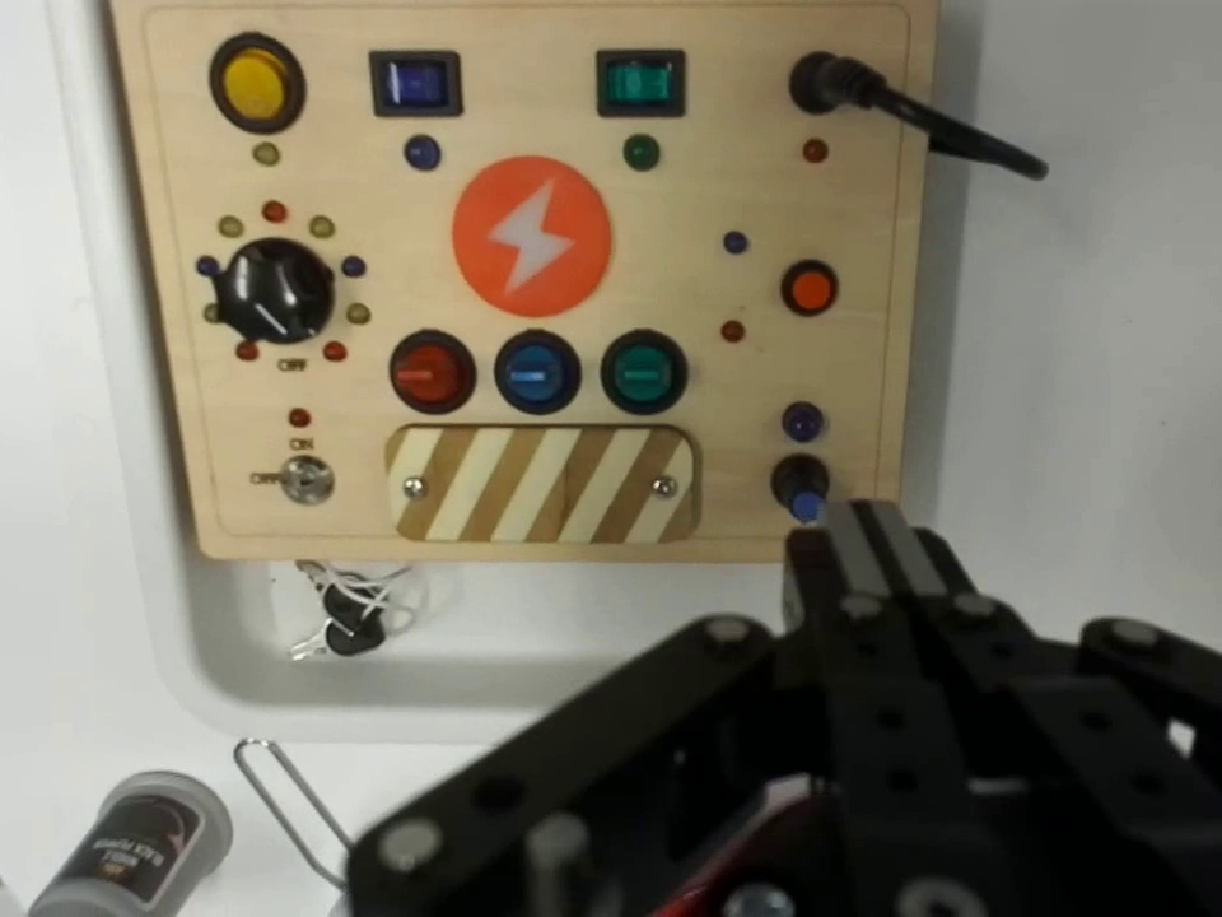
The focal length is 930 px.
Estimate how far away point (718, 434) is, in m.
0.26
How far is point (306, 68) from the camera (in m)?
0.23
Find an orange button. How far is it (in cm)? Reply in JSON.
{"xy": [810, 289], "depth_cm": 24.2}
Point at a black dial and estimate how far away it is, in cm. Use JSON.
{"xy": [275, 292], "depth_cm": 23.9}
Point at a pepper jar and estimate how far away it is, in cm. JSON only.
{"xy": [135, 847], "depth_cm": 30.0}
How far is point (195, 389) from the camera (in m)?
0.26
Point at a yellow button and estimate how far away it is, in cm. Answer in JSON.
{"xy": [255, 84], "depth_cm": 23.3}
